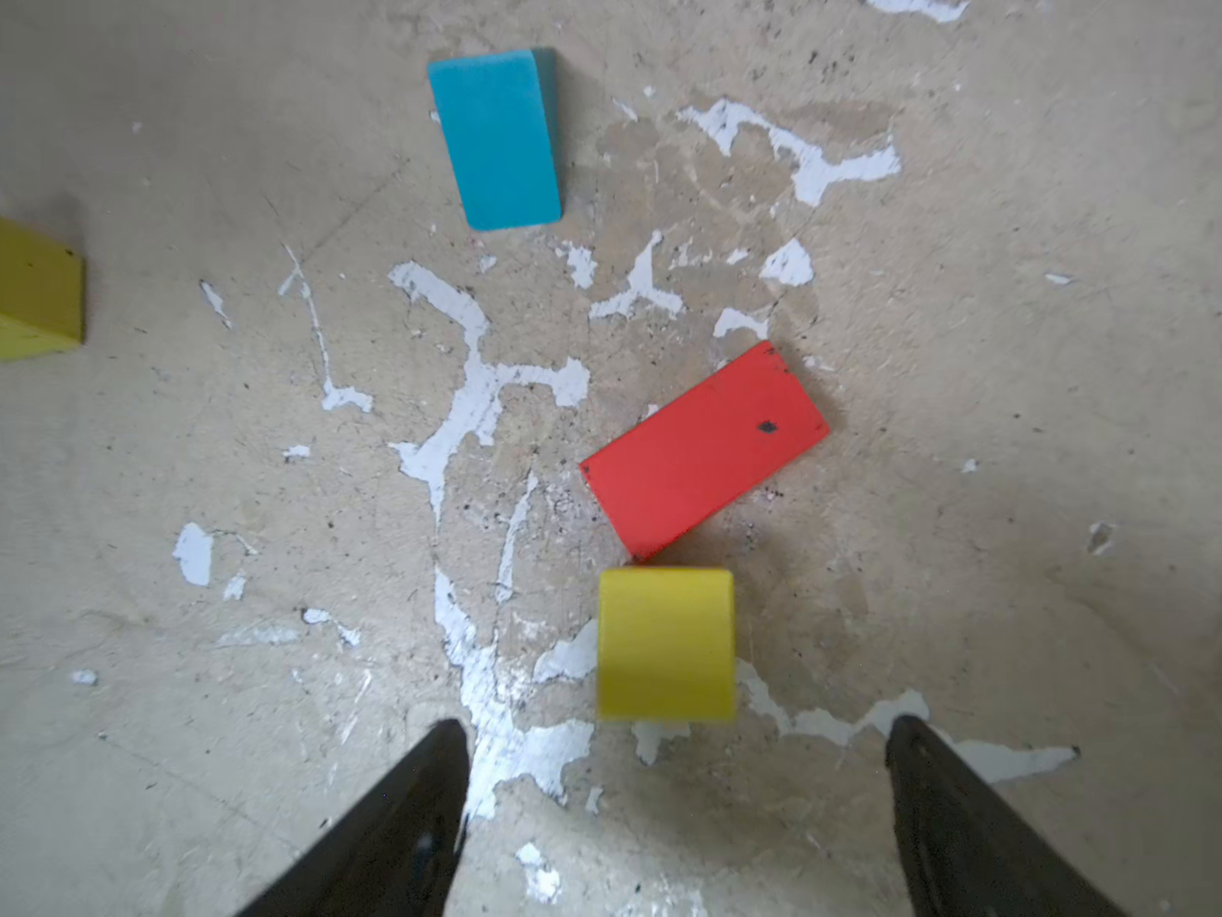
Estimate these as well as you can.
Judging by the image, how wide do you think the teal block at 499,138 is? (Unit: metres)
0.032m
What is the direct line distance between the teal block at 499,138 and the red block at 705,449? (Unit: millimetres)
102mm
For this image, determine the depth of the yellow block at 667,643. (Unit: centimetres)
11.4cm
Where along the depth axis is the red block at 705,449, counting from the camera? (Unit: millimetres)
133mm
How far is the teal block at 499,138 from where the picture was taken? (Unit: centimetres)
14.6cm
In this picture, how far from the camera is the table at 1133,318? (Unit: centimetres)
14.9cm
